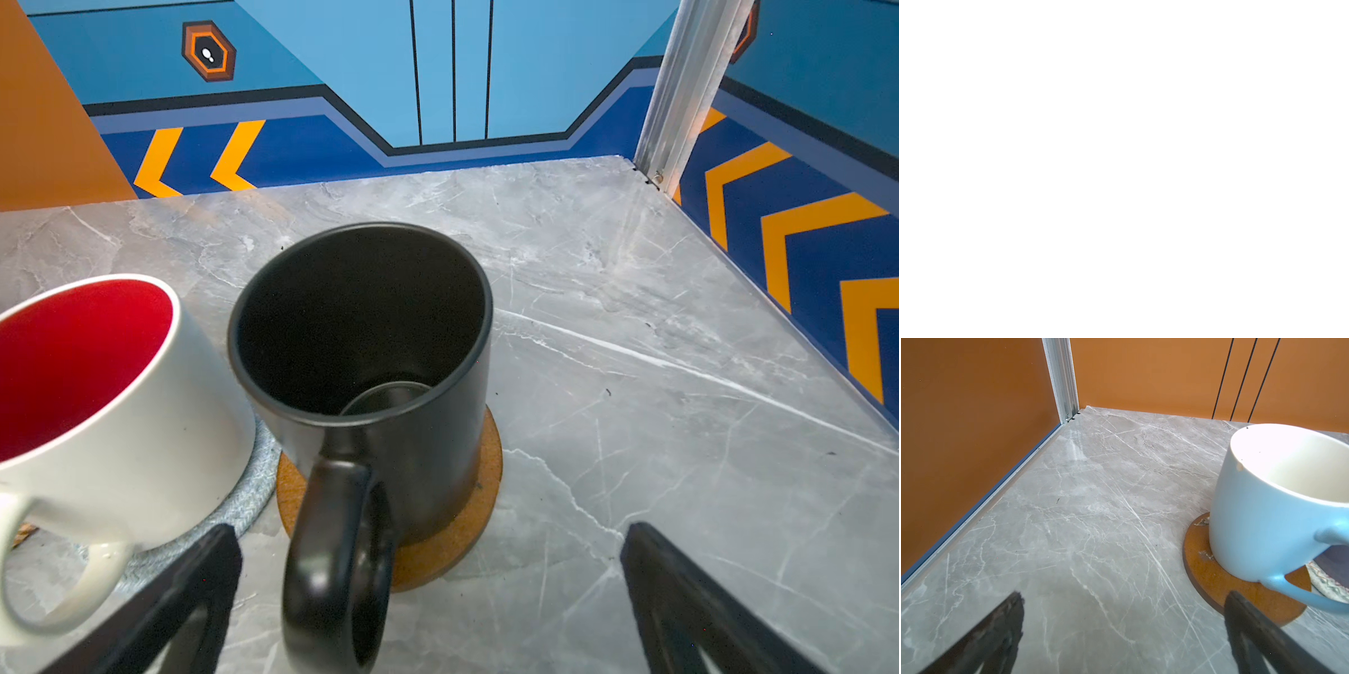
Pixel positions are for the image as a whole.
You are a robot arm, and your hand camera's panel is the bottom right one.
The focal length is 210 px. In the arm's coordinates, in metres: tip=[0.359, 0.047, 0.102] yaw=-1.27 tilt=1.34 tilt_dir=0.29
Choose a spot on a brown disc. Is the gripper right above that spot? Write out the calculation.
Brown disc: pixel (1214, 579)
Where the gripper would land: (1122, 662)
Offset right in the picture: about 0.082 m
Offset up in the picture: about 0.050 m
Picture right, in the arm's axes = (cos(yaw), sin(yaw)) = (cos(-1.27), sin(-1.27)) = (0.296, -0.955)
Picture up, in the arm's axes = (-sin(yaw), cos(yaw)) = (0.955, 0.296)
Move = offset right * picture right + offset up * picture up = 0.082 * (0.296, -0.955) + 0.050 * (0.955, 0.296) = (0.072, -0.064) m
Goal = tip + move = (0.359, 0.047) + (0.072, -0.064) = (0.431, -0.017) m
Distance to move = sqrt(0.072^2 + (-0.064)^2) = 0.096 m
Lined up (within 0.02 m)? 0.096 >= 0.02, so no
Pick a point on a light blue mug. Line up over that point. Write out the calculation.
Light blue mug: pixel (1285, 528)
Where the gripper would land: (1122, 662)
Offset right in the picture: about 0.094 m
Offset up in the picture: about 0.036 m
Picture right, in the arm's axes = (cos(yaw), sin(yaw)) = (cos(-1.27), sin(-1.27)) = (0.296, -0.955)
Picture up, in the arm's axes = (-sin(yaw), cos(yaw)) = (0.955, 0.296)
Move = offset right * picture right + offset up * picture up = 0.094 * (0.296, -0.955) + 0.036 * (0.955, 0.296) = (0.062, -0.079) m
Goal = tip + move = (0.359, 0.047) + (0.062, -0.079) = (0.421, -0.032) m
Distance to move = sqrt(0.062^2 + (-0.079)^2) = 0.100 m
Lined up before the move (within 0.02 m)? 0.100 >= 0.02, so no
